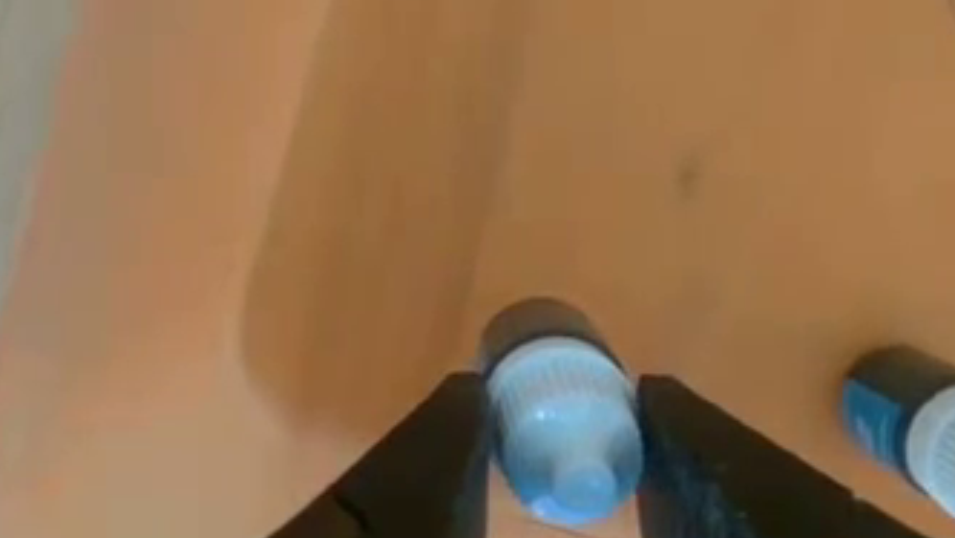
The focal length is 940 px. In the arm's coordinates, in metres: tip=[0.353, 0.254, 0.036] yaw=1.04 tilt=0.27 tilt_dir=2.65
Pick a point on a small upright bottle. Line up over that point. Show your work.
Small upright bottle: at (559, 427)
Spot straight below the gripper: (565, 434)
Gap right in the image ≈ -0.002 m
Gap up in the image ≈ 0.003 m
Image right, in the arm's axes = (cos(yaw), sin(yaw)) = (cos(1.04), sin(1.04)) = (0.506, 0.862)
Image up, in the arm's axes = (-sin(yaw), cos(yaw)) = (-0.862, 0.506)
Move = gap right * image right + gap up * image up = -0.002 * (0.506, 0.862) + 0.003 * (-0.862, 0.506) = (-0.004, 0.000) m
Target = tip + move = (0.353, 0.254) + (-0.004, 0.000) = (0.349, 0.254) m
Distance to move = sqrt((-0.004)^2 + 0.000^2) = 0.004 m
Lined up before moving (within 0.02 m)? 0.004 < 0.02, so yes
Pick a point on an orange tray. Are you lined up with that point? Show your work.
Orange tray: at (763, 76)
Spot straight below the gripper: (565, 434)
Gap right in the image ≈ 0.033 m
Gap up in the image ≈ 0.046 m
Image right, in the arm's axes = (cos(yaw), sin(yaw)) = (cos(1.04), sin(1.04)) = (0.506, 0.862)
Image up, in the arm's axes = (-sin(yaw), cos(yaw)) = (-0.862, 0.506)
Move = gap right * image right + gap up * image up = 0.033 * (0.506, 0.862) + 0.046 * (-0.862, 0.506) = (-0.023, 0.052) m
Target = tip + move = (0.353, 0.254) + (-0.023, 0.052) = (0.330, 0.306) m
Distance to move = sqrt((-0.023)^2 + 0.052^2) = 0.057 m
Lined up (within 0.02 m)? 0.057 >= 0.02, so no
